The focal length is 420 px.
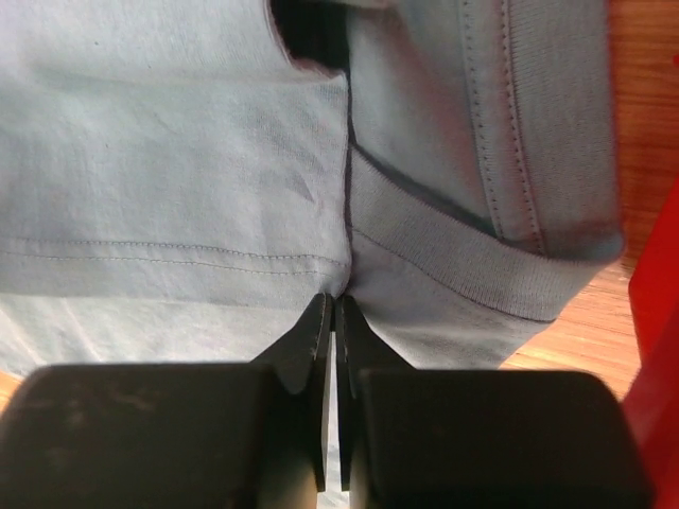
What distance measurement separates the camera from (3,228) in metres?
0.168

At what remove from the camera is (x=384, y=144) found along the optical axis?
0.115 metres

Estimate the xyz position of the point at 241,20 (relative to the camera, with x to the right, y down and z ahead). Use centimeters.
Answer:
(-2.0, -4.7, 8.3)

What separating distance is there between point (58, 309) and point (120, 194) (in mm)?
122

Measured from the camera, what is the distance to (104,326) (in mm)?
224

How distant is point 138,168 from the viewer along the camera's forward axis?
0.487 ft

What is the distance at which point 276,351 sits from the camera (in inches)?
3.55

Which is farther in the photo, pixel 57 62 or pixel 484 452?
pixel 57 62

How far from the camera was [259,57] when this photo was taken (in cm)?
8.9

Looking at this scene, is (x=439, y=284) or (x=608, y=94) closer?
(x=608, y=94)

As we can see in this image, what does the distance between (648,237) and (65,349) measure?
29.5cm

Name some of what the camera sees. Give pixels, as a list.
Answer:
- ribbed collar band [456, 249]

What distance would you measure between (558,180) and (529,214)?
0.035 ft

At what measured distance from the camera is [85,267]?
168mm

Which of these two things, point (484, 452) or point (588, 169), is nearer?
point (484, 452)

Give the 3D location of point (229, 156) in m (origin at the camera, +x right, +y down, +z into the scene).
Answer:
(-0.036, -0.032, 0.135)

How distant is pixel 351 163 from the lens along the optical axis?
122 millimetres

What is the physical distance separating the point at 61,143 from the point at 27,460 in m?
0.158
